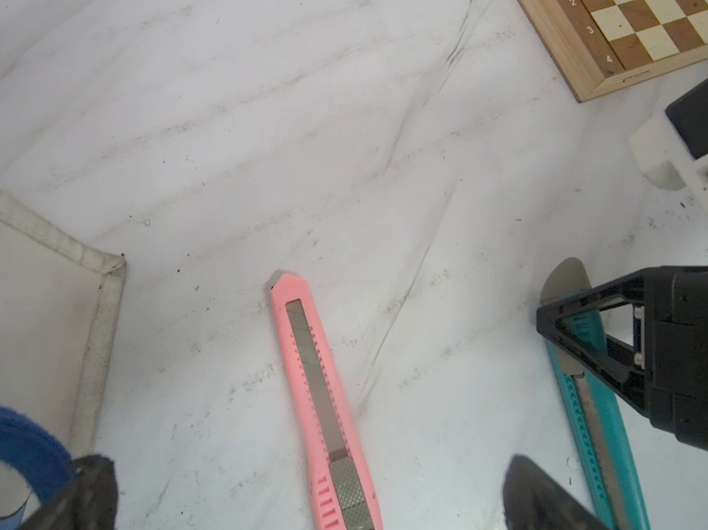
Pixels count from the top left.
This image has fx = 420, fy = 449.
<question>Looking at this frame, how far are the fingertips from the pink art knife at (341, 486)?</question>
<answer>144 millimeters in a straight line.</answer>
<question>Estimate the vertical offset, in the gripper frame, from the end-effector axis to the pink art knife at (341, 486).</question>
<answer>You'd move 119 millimeters down.</answer>
